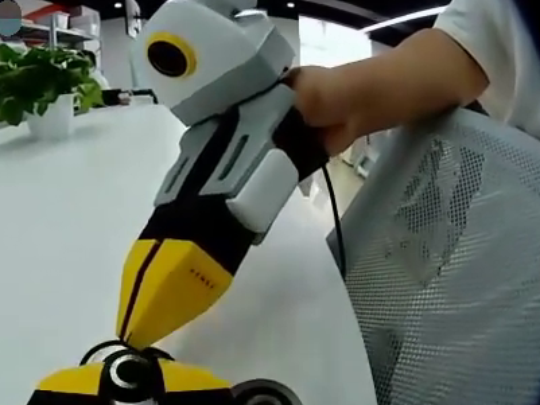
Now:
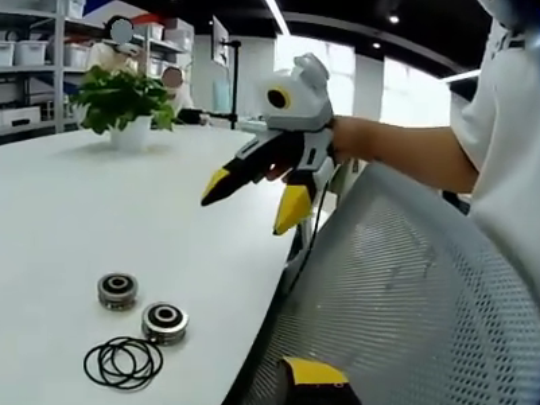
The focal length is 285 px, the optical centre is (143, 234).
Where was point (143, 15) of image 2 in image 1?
[47, 6]
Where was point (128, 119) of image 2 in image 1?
[48, 100]
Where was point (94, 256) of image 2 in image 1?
[53, 303]
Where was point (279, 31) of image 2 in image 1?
hidden
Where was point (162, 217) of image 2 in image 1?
[132, 209]
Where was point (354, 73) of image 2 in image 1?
hidden
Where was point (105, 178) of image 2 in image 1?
[33, 173]
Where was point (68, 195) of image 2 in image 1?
out of view
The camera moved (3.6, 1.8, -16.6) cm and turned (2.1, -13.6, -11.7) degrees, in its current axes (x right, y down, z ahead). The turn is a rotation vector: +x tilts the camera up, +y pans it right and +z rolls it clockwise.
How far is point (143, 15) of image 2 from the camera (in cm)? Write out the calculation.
Match in image 1: (47, 6)
Lens distortion: too large to triangulate
Depth by eye ≈ 350.3 cm
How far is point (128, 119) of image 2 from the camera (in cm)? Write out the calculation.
Match in image 1: (48, 100)
Lens distortion: too large to triangulate
Depth by eye ≈ 87.1 cm
